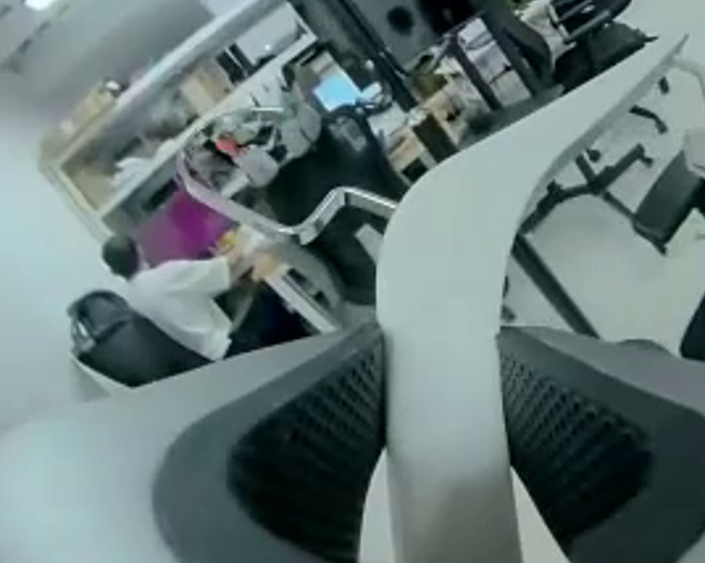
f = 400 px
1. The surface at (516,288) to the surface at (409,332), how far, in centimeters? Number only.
163
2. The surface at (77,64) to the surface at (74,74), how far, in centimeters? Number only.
8
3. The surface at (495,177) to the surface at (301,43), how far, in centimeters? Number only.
244
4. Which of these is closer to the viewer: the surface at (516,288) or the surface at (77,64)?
surface at (516,288)
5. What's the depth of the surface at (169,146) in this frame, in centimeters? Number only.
234
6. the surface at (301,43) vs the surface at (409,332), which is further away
surface at (301,43)
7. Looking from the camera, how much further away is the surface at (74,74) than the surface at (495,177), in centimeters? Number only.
247
